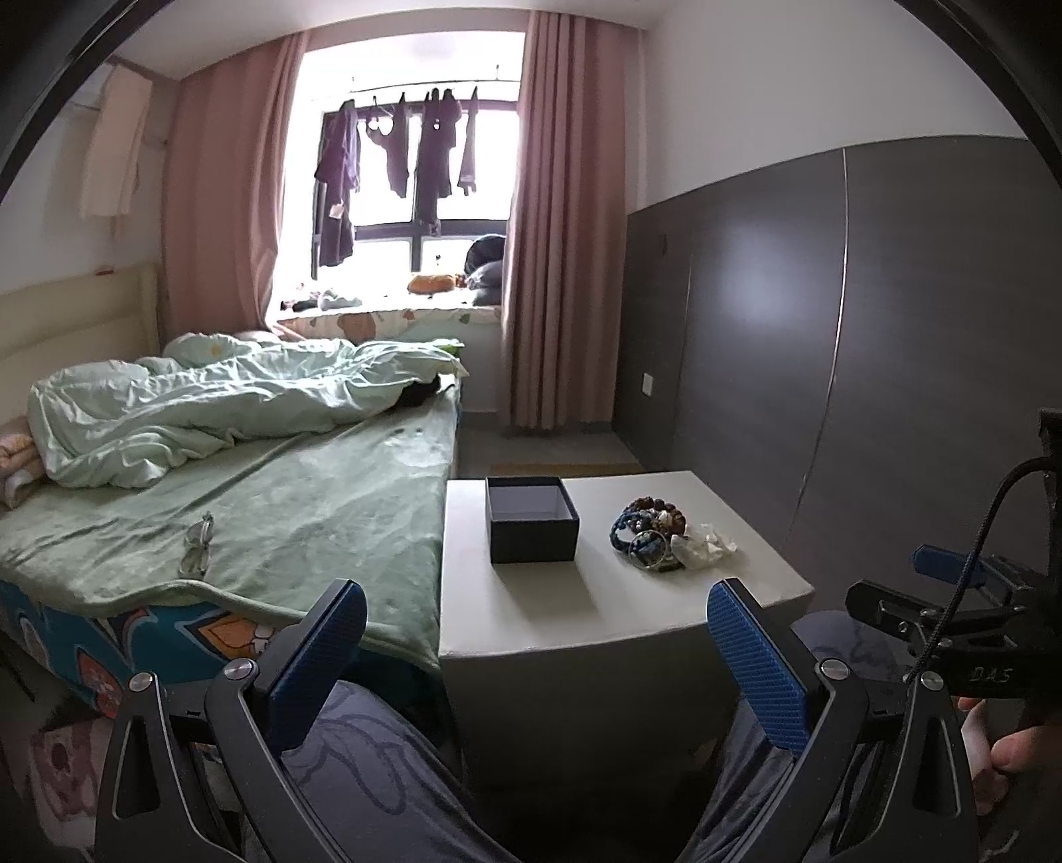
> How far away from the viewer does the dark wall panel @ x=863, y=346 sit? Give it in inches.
23.0 in
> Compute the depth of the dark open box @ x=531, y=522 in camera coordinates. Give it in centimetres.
44.3 cm
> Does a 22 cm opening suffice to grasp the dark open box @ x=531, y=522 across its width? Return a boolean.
True
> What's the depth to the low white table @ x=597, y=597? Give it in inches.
16.2 in
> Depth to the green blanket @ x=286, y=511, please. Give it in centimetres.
51.6 cm
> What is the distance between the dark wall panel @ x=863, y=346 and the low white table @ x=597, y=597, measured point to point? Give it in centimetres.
70.9 cm
